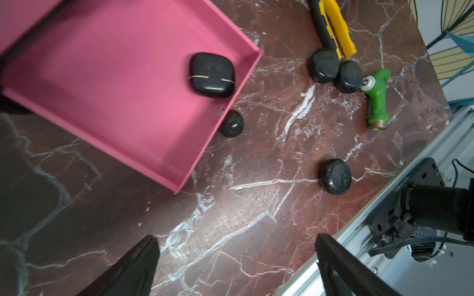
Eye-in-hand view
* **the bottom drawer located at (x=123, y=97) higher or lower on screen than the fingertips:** higher
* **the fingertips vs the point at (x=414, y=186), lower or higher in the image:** lower
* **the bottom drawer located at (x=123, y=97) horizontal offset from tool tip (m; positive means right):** -0.116
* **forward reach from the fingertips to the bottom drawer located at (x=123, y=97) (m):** 0.110
